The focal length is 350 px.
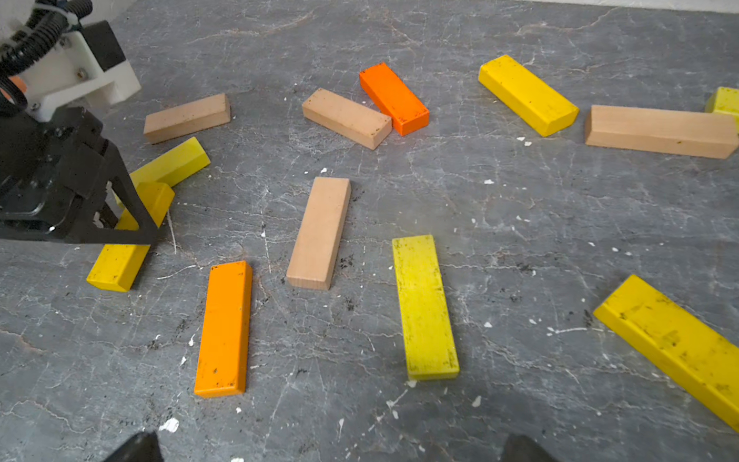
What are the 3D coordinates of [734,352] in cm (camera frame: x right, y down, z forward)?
(18.9, 6.0, 20.1)

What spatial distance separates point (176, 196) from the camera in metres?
0.316

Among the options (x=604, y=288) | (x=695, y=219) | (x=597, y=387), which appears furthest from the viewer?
(x=695, y=219)

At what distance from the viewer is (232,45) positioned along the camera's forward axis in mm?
455

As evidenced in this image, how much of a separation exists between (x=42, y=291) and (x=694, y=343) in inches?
17.90

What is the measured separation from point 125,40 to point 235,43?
0.630 ft

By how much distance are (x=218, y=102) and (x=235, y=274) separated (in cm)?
20.4

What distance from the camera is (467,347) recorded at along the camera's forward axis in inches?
8.86

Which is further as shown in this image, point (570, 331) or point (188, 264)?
point (188, 264)

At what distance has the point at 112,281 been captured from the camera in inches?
9.69

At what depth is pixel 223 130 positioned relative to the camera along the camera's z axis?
14.24 inches

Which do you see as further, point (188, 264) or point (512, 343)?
point (188, 264)

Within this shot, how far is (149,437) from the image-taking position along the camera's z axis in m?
0.083

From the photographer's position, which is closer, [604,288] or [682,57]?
[604,288]

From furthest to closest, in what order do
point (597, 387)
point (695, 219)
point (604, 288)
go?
point (695, 219) → point (604, 288) → point (597, 387)

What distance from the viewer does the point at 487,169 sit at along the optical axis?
0.303 metres

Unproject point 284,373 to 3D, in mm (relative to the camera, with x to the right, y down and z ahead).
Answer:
(-56, 87, 222)

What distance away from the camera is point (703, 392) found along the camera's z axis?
0.196m

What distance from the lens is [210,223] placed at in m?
0.296

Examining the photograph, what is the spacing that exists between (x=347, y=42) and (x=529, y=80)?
21.0 centimetres

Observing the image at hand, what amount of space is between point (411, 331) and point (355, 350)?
0.128ft

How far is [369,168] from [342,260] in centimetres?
8.9

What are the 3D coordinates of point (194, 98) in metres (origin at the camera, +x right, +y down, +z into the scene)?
(-0.205, -0.143, 0.400)
